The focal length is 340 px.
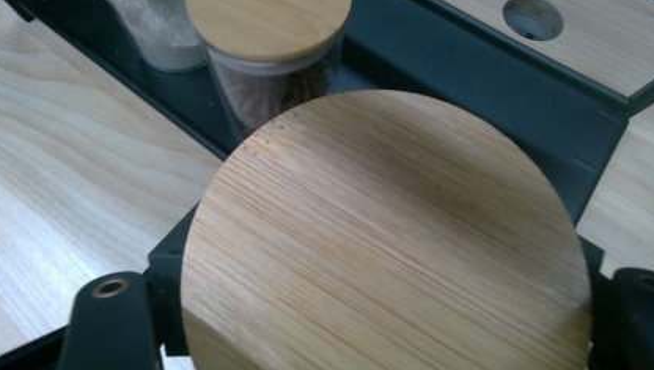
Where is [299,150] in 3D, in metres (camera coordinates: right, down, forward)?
(-0.006, -0.007, 0.070)

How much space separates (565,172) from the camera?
8.37 inches

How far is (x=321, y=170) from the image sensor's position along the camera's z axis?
69 mm

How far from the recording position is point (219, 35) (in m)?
0.13

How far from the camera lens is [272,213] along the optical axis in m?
0.07

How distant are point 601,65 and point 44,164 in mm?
403

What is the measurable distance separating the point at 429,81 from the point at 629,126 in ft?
0.49

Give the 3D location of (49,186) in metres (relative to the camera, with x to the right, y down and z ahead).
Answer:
(-0.169, 0.001, 0.206)

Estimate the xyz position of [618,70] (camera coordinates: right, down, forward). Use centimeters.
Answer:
(22.7, -8.9, 26.5)

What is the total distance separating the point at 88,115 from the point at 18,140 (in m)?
0.04

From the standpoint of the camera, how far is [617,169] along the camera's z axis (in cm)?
23.3

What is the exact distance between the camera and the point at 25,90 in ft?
0.75

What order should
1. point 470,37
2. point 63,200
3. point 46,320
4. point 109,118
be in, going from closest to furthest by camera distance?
point 46,320
point 63,200
point 109,118
point 470,37

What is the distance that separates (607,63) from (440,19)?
137 mm

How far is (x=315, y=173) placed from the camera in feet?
0.23

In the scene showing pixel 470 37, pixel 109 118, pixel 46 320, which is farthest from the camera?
pixel 470 37

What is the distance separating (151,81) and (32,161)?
0.291 feet

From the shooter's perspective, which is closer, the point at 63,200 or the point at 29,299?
the point at 29,299

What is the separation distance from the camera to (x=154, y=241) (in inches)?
7.78

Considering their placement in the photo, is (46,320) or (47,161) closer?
(46,320)

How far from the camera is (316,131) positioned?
0.07 m

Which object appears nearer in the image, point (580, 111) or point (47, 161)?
point (47, 161)

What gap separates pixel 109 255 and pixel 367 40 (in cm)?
21.9
